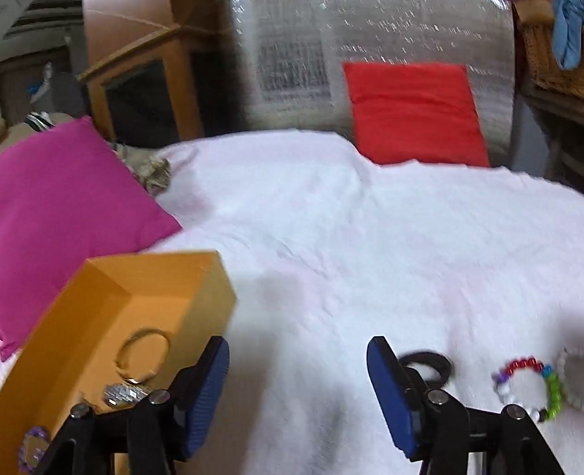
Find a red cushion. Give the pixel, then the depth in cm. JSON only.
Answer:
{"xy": [413, 113], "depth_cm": 70.1}

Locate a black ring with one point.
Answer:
[429,360]

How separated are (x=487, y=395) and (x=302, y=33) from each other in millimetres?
1025

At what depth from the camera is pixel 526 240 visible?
29.8cm

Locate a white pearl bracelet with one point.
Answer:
(580, 379)

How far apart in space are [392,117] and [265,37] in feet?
1.697

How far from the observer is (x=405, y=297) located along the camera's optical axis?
254 millimetres

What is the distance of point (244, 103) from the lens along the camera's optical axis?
0.964 m

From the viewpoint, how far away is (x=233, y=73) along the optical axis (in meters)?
0.891

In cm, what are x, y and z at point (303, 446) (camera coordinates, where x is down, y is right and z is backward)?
(13.7, 0.7, -15.1)

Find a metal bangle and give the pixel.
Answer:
(143, 354)

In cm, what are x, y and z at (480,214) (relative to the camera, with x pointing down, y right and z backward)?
(-4.4, 29.2, -37.3)

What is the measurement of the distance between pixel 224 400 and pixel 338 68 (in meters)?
0.971

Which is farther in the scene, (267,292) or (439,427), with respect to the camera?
(267,292)

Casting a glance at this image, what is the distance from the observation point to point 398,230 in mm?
360

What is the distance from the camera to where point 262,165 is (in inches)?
21.27

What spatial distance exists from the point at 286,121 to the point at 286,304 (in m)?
0.863

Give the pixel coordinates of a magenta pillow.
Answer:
(46,220)

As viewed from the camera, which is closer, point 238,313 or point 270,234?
point 238,313

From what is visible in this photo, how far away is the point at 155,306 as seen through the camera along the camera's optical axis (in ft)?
0.943

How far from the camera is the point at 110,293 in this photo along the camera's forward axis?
12.34 inches

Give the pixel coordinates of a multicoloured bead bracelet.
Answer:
(527,389)

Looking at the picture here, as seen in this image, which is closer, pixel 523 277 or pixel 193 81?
pixel 523 277
